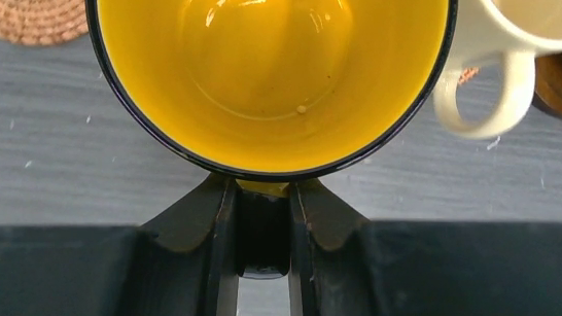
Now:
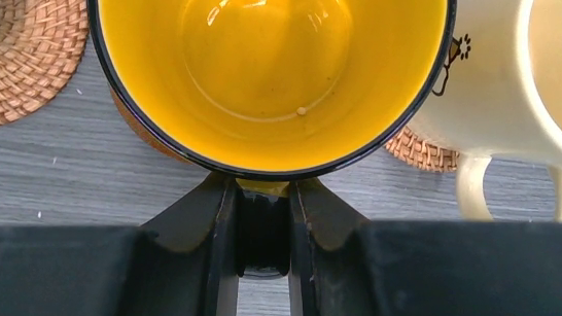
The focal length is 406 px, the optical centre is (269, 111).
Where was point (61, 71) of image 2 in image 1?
hidden
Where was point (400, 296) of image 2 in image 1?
on the gripper
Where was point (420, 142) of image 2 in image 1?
hidden
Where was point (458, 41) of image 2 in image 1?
out of view
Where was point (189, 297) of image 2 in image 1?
on the gripper
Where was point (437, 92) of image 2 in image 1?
hidden
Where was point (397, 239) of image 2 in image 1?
on the gripper
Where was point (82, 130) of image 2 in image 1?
hidden
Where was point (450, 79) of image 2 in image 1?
out of view
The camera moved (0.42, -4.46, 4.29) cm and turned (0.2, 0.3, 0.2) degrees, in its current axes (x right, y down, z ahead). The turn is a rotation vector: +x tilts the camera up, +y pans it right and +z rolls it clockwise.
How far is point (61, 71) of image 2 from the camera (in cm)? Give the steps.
In image 1: hidden, so can't triangulate
Depth by eye ≈ 19.2 cm
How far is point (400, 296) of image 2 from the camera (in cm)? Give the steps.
In image 1: it moves with the camera, so can't triangulate
Depth by eye ≈ 3.8 cm
